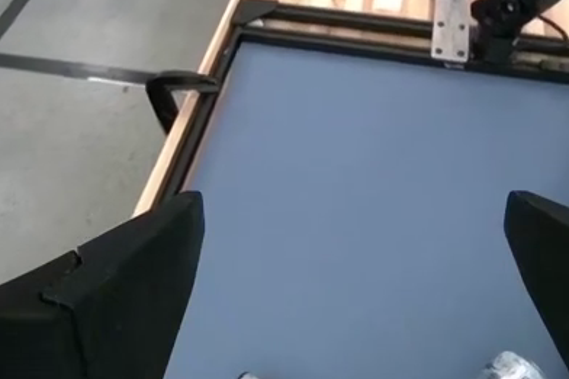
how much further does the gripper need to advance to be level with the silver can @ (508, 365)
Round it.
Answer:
22 cm
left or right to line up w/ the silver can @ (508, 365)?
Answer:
right
